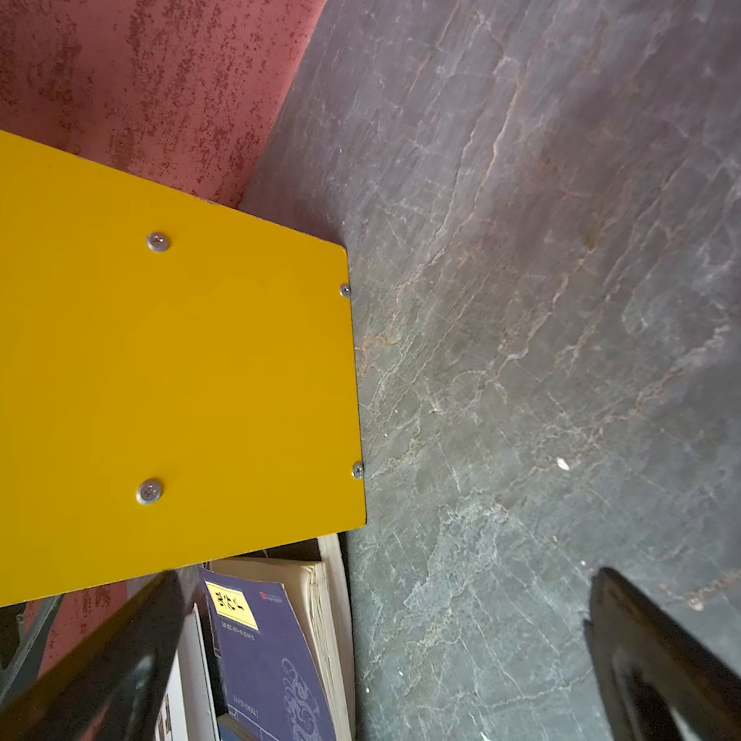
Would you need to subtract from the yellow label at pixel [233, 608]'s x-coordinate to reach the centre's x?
no
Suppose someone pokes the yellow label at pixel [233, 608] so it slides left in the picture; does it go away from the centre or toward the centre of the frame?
away from the centre
